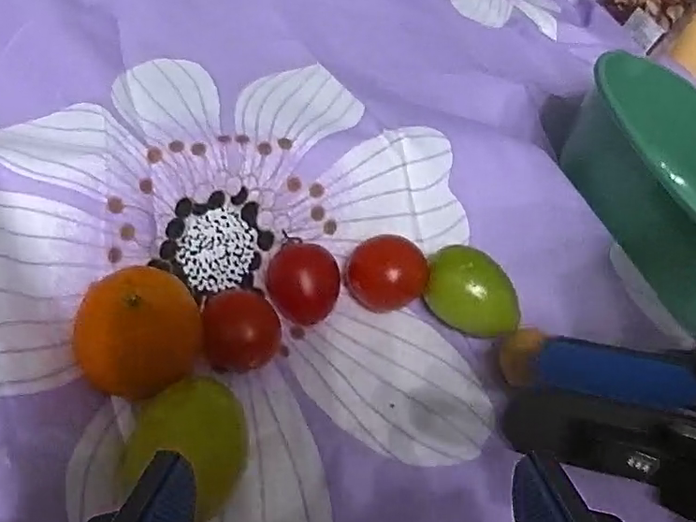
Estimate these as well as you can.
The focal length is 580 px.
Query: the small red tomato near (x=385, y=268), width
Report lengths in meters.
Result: roughly 0.033 meters
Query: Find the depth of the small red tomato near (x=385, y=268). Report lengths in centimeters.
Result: roughly 22.1 centimeters
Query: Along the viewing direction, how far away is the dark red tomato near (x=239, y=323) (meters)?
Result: roughly 0.188 meters
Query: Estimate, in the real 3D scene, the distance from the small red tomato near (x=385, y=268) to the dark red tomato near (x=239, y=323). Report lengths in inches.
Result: roughly 2.5 inches
